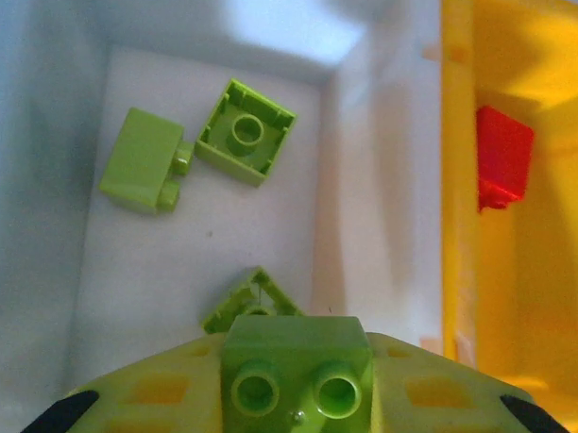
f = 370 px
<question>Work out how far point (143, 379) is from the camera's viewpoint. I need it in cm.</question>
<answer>About 6.8 cm.</answer>
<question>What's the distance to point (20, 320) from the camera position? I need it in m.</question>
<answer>About 0.100 m.</answer>
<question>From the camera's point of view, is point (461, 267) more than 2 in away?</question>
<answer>Yes.</answer>
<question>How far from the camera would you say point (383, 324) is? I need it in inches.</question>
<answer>About 4.4 in.</answer>
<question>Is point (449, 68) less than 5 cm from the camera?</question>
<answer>No.</answer>
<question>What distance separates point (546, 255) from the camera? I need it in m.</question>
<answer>About 0.193 m.</answer>
